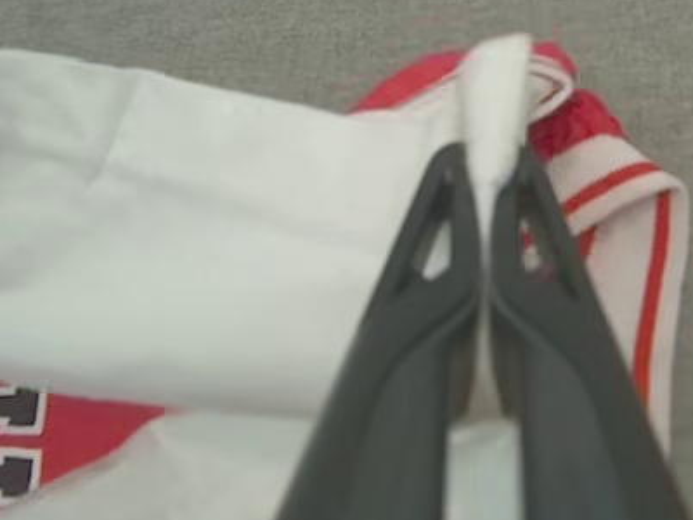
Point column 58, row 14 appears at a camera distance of 10.4 inches.
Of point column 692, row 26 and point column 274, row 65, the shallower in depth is point column 692, row 26.
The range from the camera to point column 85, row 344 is 6.0 inches.
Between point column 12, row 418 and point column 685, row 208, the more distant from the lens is point column 12, row 418.
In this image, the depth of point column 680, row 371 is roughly 6.5 inches.
